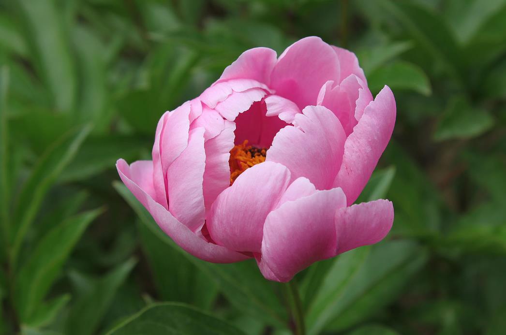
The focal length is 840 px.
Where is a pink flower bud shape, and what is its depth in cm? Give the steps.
Pixel: (272, 162)
Edges: (153, 216), (394, 103)
Apparent size = sqrt((394 - 153)**2 + (216 - 103)**2) = 266 px
True size ~ 8.7 cm
Depth = focal length * true size / apparent size = 840 * 8.7 / 266 = 27.5 cm
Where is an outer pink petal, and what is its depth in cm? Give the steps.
Pixel: (175, 225)
Edges: (116, 165), (231, 262)
Apparent size = sqrt((231 - 116)**2 + (262 - 165)**2) = 150 px
True size ~ 4.9 cm
Depth = focal length * true size / apparent size = 840 * 4.9 / 150 = 27.4 cm
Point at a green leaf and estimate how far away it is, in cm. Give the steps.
Pixel: (225, 276)
Edges: (112, 183), (286, 318)
Apparent size = sqrt((286 - 112)**2 + (318 - 183)**2) = 220 px
True size ~ 9.0 cm
Depth = focal length * true size / apparent size = 840 * 9.0 / 220 = 34.4 cm
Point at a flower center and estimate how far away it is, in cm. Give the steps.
Pixel: (244, 158)
Edges: (230, 170), (264, 147)
Apparent size = sqrt((264 - 230)**2 + (170 - 147)**2) = 41 px
True size ~ 1.5 cm
Depth = focal length * true size / apparent size = 840 * 1.5 / 41 = 30.7 cm
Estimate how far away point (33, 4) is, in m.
0.507
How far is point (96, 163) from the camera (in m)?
0.453
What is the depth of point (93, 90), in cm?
51.3
